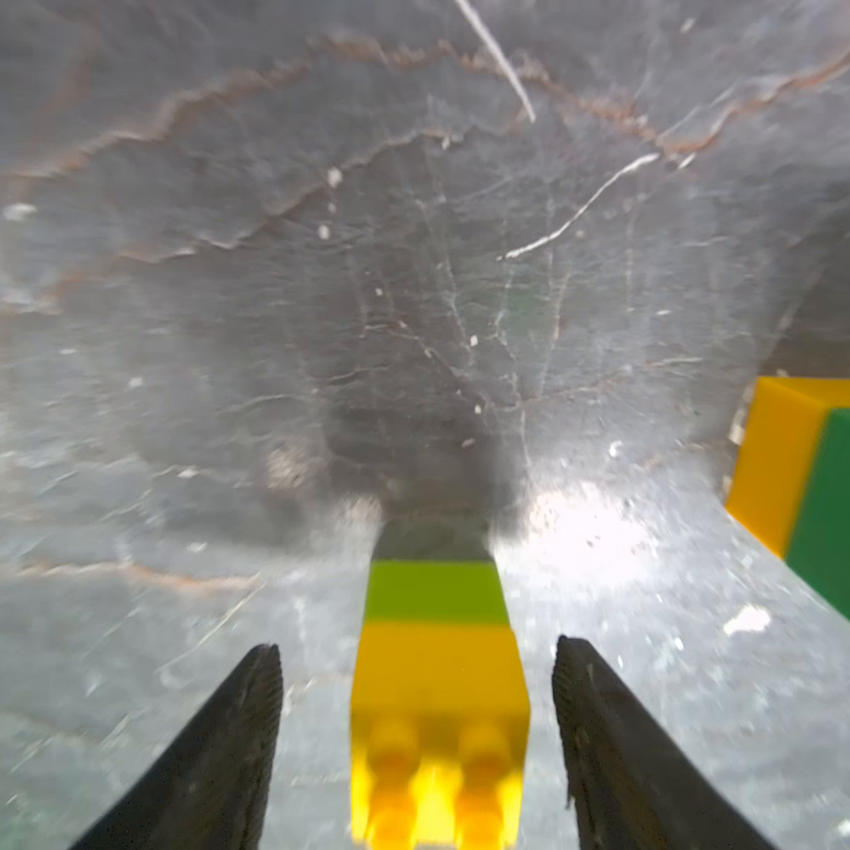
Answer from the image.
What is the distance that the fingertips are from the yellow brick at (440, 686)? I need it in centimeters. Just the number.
1.1

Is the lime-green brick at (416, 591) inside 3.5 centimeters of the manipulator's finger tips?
Yes.

